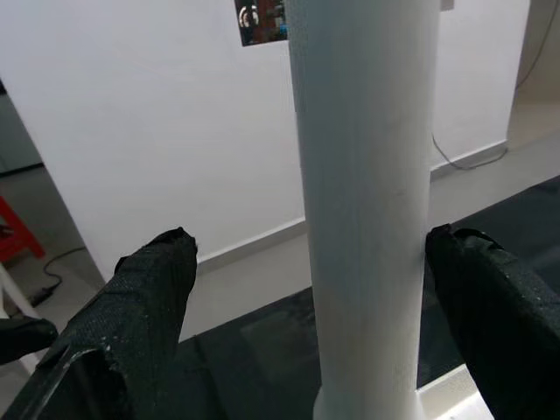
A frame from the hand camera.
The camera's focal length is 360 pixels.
How far back from the lens is pixel column 550, row 313 in mm?
62 millimetres.
what is distance of pixel column 372, row 173 to the camera
Answer in mm.
86 millimetres.
Estimate the real-world distance between pixel column 297, row 97 and pixel column 143, row 308. Answer in mm.
62 millimetres.
how far apart pixel column 318, row 123 and pixel column 360, row 402
Answer in mm.
98 millimetres.
Depth of pixel column 143, row 308 from the viewer in mm?
68 millimetres.
closer one? pixel column 360, row 402 / pixel column 318, row 123
Pixel column 318, row 123.
